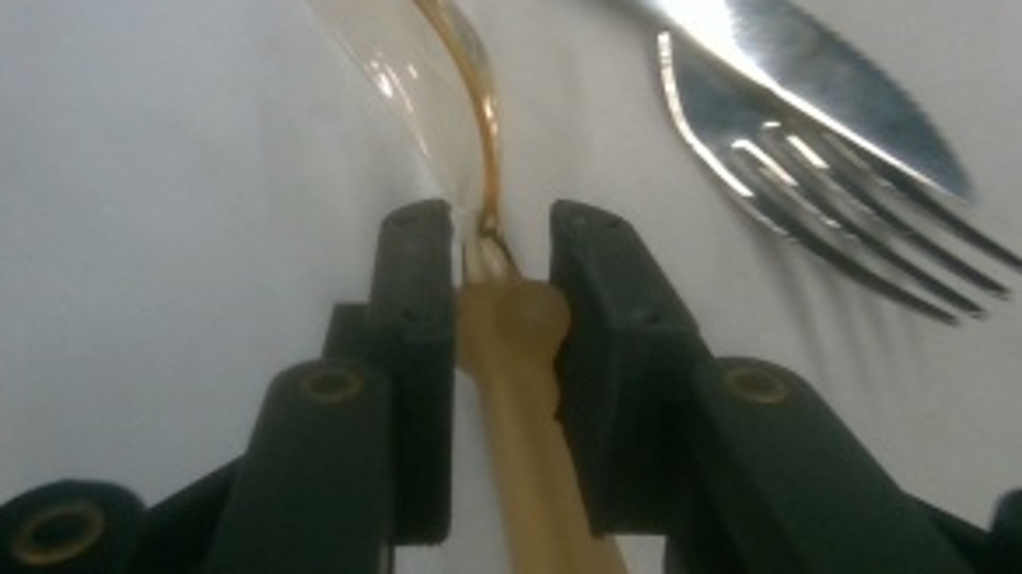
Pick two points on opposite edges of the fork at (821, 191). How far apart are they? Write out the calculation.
True span ~ 6.3 cm
Opposite edges: (665, 94), (982, 292)
Span in pixels = sqrt((982 - 665)**2 + (292 - 94)**2) = 374 px
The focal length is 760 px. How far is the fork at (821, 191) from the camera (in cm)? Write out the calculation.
Depth = focal length * true span / span in pixels = 760 * 6.3 / 374 = 12.8 cm
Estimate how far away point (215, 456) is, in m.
0.122
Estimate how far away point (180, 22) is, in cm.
13.4
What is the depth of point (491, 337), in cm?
9.1
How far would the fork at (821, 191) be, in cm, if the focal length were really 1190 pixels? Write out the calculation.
Depth = focal length * true span / span in pixels = 1190 * 6.3 / 374 = 20.0 cm
